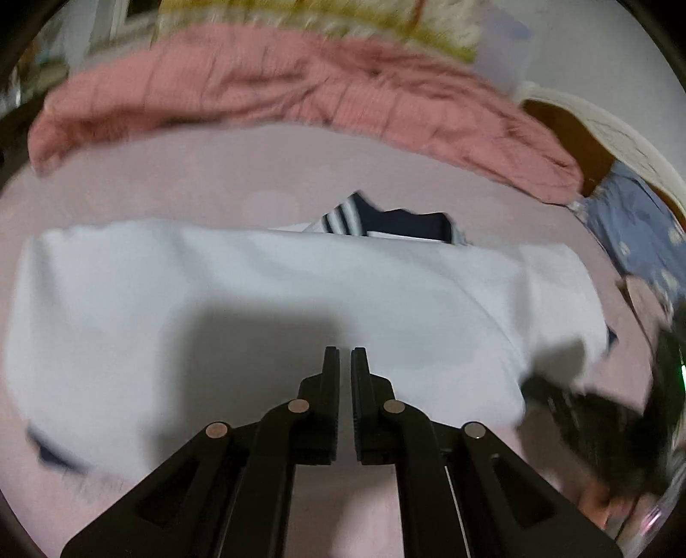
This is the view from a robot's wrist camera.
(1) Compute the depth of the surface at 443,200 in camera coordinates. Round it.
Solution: 37 cm
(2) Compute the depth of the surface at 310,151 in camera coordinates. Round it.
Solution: 38 cm
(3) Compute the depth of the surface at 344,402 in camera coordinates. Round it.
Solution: 12 cm
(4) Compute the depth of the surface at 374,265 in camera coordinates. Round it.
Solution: 19 cm
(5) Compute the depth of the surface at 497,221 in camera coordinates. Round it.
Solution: 39 cm
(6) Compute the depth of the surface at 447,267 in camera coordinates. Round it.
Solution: 22 cm
